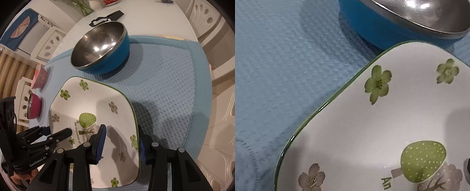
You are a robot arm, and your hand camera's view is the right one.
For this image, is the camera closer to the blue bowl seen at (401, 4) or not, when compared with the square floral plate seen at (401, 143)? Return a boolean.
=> False
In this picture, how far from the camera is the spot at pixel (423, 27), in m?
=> Looks like 0.140m.
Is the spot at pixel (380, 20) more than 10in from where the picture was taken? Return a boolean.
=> False
